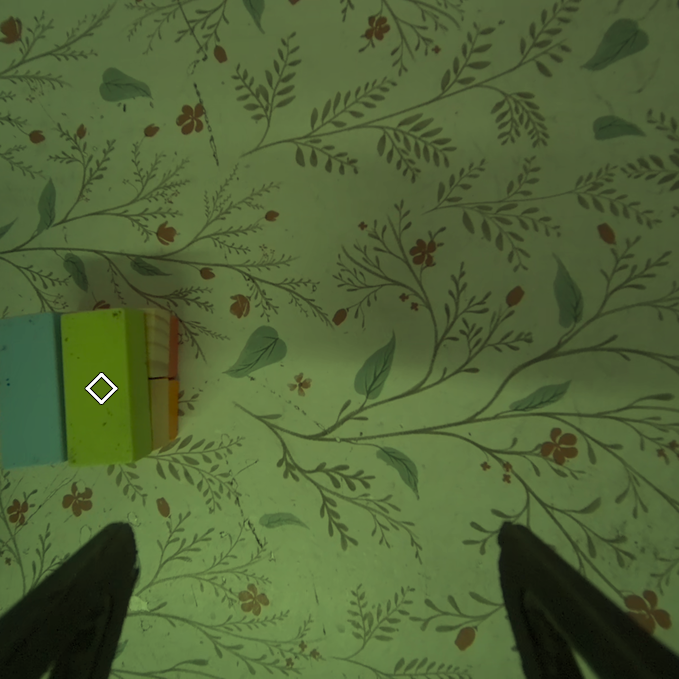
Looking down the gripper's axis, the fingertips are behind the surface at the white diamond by 2.7 inches.
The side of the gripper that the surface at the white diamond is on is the left.
